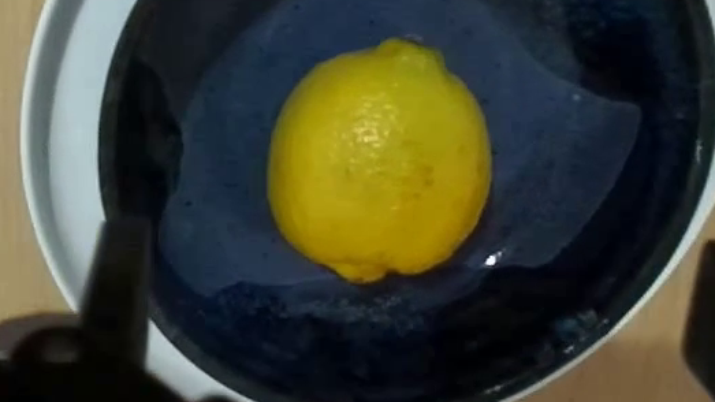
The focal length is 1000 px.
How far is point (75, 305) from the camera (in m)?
0.354
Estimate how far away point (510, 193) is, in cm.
35.8
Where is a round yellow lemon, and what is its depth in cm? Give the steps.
Position in the image: (379, 160)
Endpoints: (358, 52), (397, 273)
Span in the image = √((397 - 358)² + (273 - 52)²) = 224 px
Physical span ≈ 6.9 cm
Depth = focal length × physical span / span in the image = 1000 × 6.9 / 224 = 30.8 cm
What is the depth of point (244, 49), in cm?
32.4
